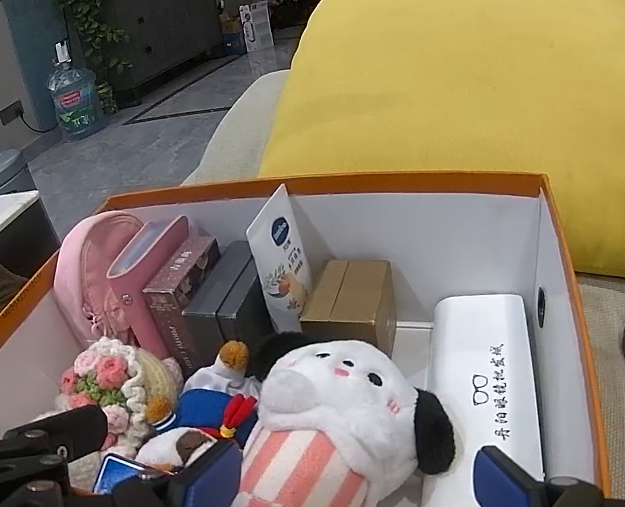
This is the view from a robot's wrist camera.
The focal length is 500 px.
larger camera distance the large yellow cushion at pixel (490,103) or the spot at pixel (421,270): large yellow cushion at pixel (490,103)
real distance the spot at pixel (580,202) to the large yellow cushion at pixel (490,103) (cm): 10
the spot at pixel (121,275) depth from viewpoint (cm): 27
the spot at pixel (617,125) distance from viewpoint (cm): 31
the spot at pixel (509,129) depth (cm): 33
estimated depth of the spot at pixel (275,224) (cm): 28
